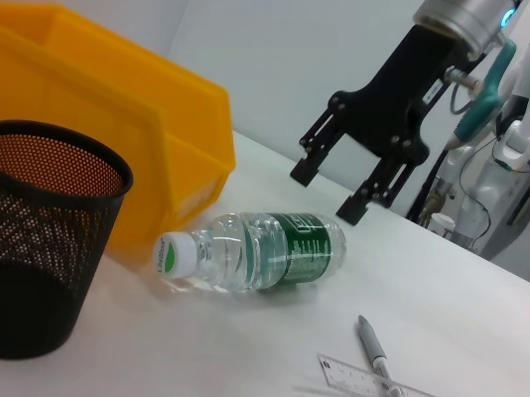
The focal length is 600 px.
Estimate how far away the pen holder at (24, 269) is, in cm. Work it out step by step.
True span ≈ 12.8 cm
Edge pixels: (3, 357), (60, 128)
Apparent span = √((60 - 3)² + (357 - 128)²) = 236 px
Distance = focal length × true span / apparent span = 600 × 12.8 / 236 = 32.5 cm
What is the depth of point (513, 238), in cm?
195.8
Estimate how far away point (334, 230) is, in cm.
51.6
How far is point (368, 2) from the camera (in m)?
0.776
